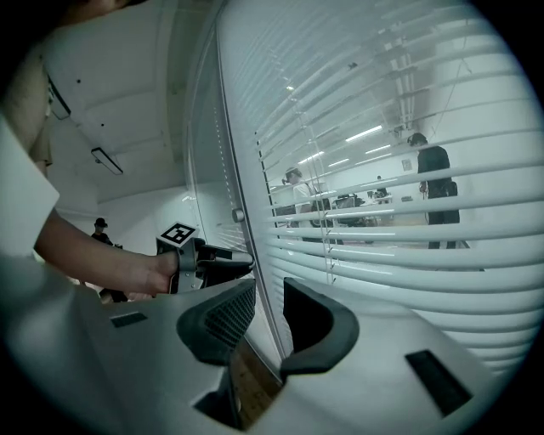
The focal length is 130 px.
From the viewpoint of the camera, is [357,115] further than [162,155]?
No

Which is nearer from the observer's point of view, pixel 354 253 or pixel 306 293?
pixel 306 293

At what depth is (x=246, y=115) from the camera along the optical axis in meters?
0.245

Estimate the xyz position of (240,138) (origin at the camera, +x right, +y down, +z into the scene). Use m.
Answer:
(-0.069, -0.184, 0.273)

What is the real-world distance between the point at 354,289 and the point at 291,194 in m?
0.165

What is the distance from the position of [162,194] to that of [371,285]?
3148mm

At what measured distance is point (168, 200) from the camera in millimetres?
2205

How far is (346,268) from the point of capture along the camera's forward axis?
14.8 cm

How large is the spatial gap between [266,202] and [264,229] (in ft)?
0.206

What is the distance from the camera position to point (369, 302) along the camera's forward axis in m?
0.120

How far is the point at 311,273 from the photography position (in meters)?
0.199

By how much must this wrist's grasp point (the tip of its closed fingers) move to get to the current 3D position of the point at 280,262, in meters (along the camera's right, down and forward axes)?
(0.028, 0.047, 0.158)

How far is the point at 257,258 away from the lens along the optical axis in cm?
29.2

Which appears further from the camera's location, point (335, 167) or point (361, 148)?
point (335, 167)

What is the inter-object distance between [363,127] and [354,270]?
16.3 centimetres

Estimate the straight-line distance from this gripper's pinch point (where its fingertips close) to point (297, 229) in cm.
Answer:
11.9

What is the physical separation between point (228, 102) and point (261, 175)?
0.236 metres

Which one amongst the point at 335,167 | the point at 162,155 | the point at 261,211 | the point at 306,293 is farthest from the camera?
the point at 162,155

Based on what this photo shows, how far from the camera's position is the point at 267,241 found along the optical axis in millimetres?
285

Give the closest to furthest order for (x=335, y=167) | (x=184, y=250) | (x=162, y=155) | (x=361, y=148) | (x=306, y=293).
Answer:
(x=306, y=293)
(x=361, y=148)
(x=335, y=167)
(x=184, y=250)
(x=162, y=155)

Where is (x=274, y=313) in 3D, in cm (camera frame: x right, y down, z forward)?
(1.3, 26.8, 29.9)

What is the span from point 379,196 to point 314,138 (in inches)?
4.01

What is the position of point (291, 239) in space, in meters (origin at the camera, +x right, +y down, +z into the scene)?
(0.039, 0.043, 0.227)

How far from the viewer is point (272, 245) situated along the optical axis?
274 mm

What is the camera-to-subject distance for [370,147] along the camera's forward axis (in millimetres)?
97

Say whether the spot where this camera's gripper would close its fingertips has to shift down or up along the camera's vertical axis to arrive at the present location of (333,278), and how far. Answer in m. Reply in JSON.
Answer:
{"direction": "down", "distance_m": 0.039}

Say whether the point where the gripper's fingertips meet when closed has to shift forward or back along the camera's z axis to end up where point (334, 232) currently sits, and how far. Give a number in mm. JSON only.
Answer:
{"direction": "forward", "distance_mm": 48}
